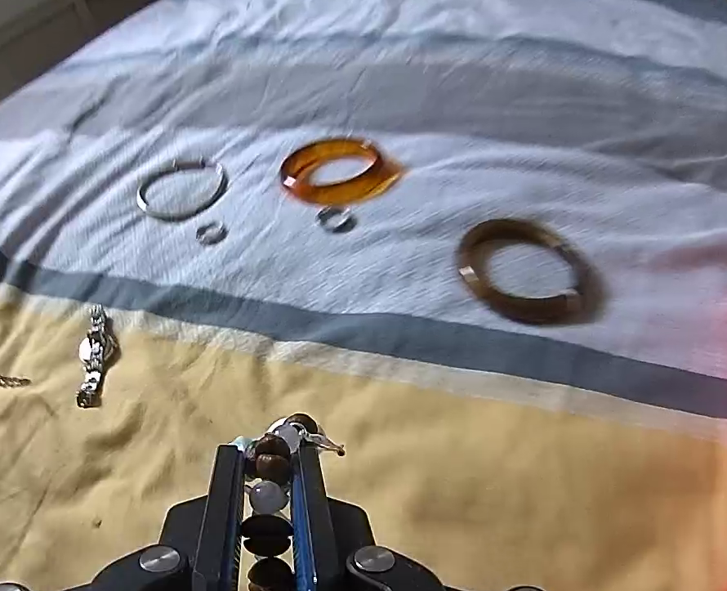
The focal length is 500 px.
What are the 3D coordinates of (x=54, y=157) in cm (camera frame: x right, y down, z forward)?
(-31.2, -15.1, 43.7)

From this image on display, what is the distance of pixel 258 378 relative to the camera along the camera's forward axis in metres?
0.240

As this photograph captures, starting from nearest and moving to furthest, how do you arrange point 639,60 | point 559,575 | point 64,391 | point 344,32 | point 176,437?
1. point 559,575
2. point 176,437
3. point 64,391
4. point 639,60
5. point 344,32

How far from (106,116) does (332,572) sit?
56.4cm

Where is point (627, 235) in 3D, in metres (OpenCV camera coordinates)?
(0.169, -0.040, 0.286)

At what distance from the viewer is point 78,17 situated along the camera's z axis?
1.308m

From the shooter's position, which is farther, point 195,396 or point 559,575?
point 195,396

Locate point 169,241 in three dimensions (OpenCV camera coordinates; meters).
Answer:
(-0.131, -0.038, 0.324)

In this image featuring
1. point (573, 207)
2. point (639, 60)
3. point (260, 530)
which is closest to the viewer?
point (260, 530)

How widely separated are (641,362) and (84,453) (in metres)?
0.284

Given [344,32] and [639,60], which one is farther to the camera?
[344,32]

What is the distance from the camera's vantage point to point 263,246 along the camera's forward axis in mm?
308

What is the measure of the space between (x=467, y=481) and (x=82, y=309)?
0.826ft

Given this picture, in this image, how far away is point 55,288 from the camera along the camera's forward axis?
304mm

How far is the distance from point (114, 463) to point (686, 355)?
294mm

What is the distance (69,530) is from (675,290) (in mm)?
342

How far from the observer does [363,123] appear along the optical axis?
39.7cm

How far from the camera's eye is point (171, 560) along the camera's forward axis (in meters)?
0.066

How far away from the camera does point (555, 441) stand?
0.201m

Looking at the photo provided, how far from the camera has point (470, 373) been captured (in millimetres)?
230

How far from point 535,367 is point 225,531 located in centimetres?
18.3

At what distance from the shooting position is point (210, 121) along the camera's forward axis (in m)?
0.434
